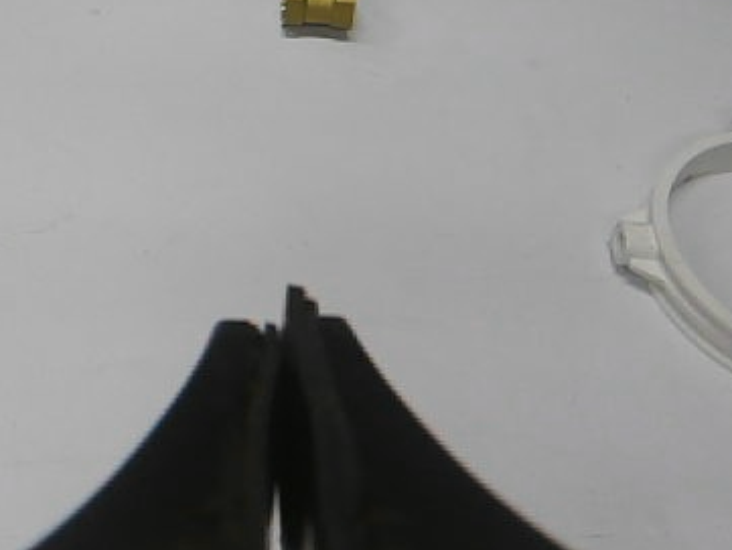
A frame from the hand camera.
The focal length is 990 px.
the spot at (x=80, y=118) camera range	41.6 centimeters
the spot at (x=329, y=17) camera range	46.0 centimeters
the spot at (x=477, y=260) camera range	40.6 centimeters
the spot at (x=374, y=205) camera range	41.4 centimeters
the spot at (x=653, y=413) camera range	37.8 centimeters
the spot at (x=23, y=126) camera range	40.8 centimeters
